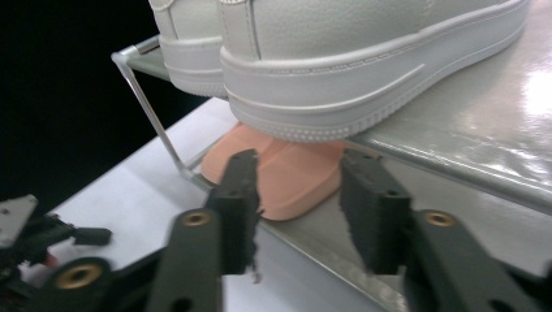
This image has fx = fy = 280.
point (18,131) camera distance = 0.963 m.
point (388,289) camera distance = 0.256 m.
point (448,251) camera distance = 0.059 m.
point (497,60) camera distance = 0.178 m.
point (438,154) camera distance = 0.126 m.
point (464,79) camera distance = 0.168 m.
